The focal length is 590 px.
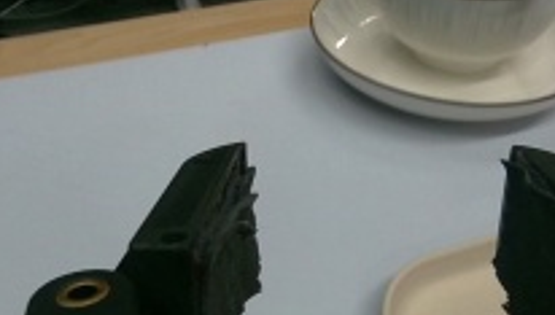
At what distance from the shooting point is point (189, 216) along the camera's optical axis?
8.2 centimetres

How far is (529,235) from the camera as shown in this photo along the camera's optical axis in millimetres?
91

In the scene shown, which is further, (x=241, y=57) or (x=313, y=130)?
(x=241, y=57)

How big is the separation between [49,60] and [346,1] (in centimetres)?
22.0

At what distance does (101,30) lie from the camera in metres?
0.474

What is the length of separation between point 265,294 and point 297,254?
0.026 m

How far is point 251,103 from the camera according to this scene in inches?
14.03

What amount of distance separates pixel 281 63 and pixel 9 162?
17.3 centimetres

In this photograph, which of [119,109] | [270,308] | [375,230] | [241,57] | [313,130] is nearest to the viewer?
[270,308]

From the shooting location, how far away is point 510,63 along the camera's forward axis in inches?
14.19

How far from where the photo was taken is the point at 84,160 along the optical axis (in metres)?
0.323

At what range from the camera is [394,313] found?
0.226 meters

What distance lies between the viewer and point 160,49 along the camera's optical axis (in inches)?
17.65

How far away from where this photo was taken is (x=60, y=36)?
471 mm

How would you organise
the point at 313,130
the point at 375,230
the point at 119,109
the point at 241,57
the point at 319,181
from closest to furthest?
1. the point at 375,230
2. the point at 319,181
3. the point at 313,130
4. the point at 119,109
5. the point at 241,57

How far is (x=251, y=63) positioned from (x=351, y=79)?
0.294ft

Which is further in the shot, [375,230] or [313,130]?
[313,130]

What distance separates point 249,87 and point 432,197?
14.1 centimetres

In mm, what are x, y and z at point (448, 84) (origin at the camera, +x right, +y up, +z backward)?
(104, 44, -350)

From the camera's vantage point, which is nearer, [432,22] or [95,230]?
[95,230]

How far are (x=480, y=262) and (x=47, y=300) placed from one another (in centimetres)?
21.1

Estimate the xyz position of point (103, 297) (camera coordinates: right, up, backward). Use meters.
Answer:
(-0.021, -0.017, -0.071)

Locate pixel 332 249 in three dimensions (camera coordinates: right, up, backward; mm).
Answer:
(26, -42, -265)
